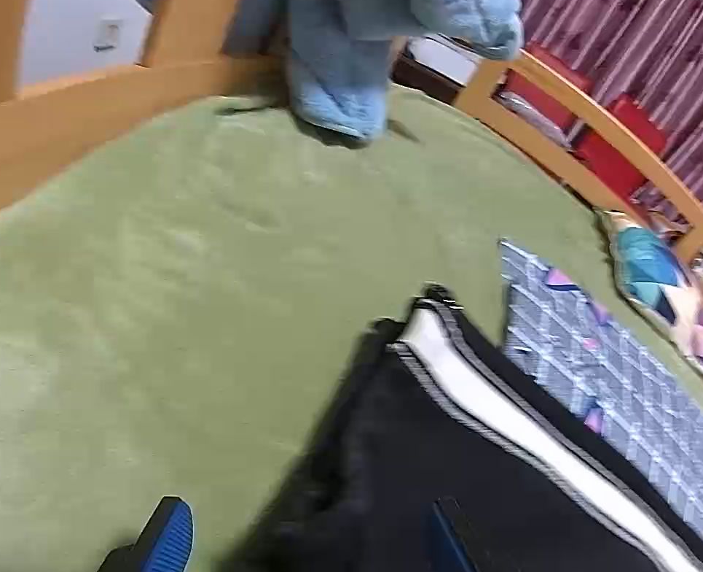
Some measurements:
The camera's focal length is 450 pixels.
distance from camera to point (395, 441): 20 centimeters.
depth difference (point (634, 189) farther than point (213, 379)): 170 centimeters.
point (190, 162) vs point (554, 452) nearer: Point (554, 452).
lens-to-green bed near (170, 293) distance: 22 centimeters.
